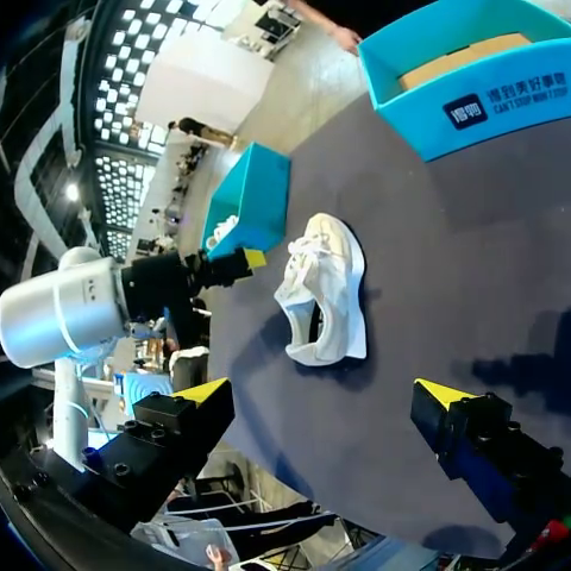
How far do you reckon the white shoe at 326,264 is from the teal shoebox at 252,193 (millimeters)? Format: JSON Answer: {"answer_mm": 354}
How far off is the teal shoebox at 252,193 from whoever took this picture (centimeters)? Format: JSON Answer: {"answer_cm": 60}
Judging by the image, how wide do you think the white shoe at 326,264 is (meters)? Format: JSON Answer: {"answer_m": 0.13}
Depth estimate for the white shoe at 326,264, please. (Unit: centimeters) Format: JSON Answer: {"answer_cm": 39}
